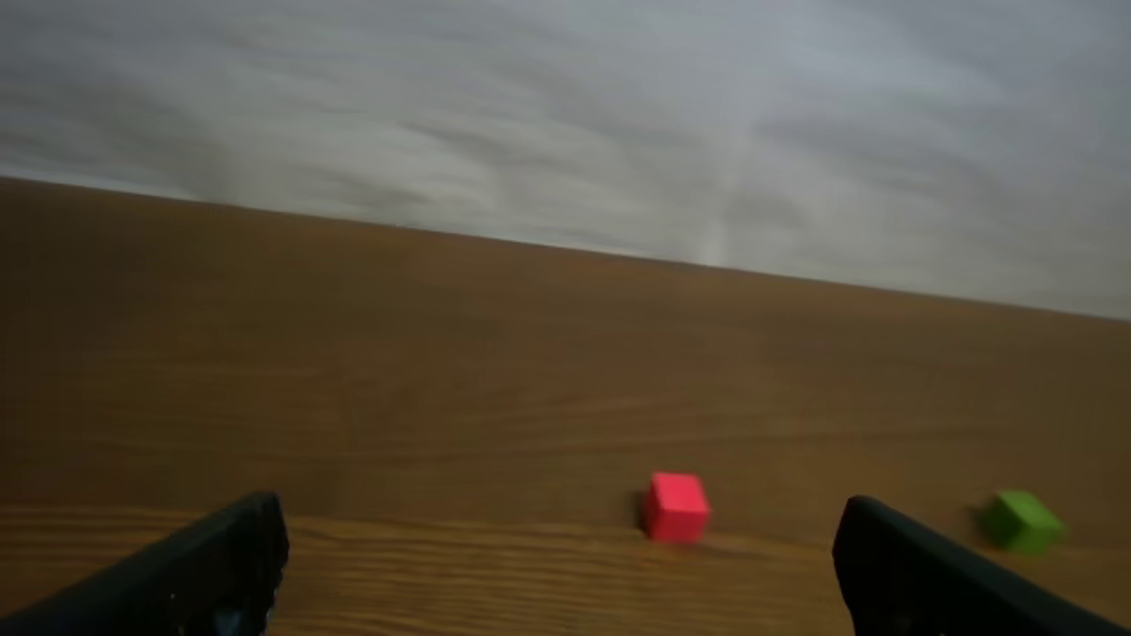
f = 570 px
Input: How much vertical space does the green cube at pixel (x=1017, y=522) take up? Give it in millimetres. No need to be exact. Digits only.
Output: 25
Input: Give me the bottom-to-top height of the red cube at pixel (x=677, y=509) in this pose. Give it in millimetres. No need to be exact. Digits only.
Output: 27
